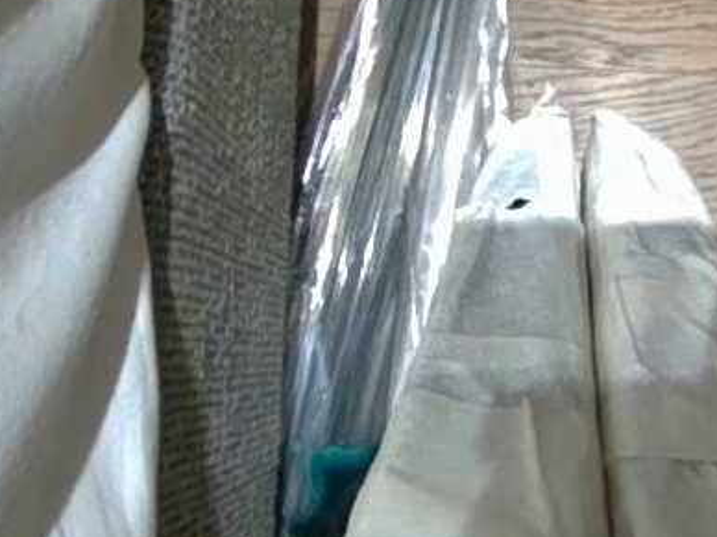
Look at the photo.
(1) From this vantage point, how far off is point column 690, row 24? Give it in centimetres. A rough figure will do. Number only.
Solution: 62
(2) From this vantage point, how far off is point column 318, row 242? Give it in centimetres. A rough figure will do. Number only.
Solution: 58
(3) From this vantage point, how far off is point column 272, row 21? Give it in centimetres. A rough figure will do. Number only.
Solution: 46
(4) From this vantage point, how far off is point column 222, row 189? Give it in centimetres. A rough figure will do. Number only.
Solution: 38
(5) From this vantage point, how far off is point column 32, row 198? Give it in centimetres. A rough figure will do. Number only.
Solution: 24
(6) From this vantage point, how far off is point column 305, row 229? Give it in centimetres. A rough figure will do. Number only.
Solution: 59
